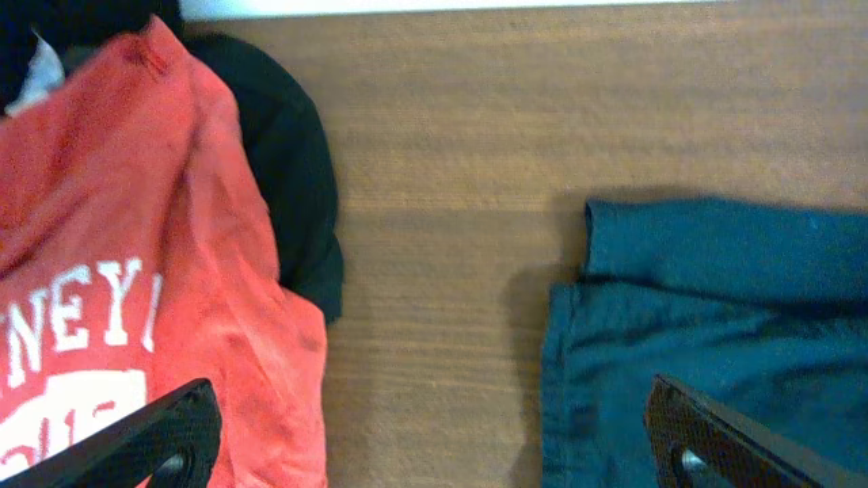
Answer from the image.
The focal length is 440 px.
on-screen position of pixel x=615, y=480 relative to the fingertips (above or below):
below
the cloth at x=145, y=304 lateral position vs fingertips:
14.3 cm left
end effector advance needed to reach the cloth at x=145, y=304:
11.2 cm
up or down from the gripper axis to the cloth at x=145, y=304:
down
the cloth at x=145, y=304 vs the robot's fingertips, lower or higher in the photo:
higher
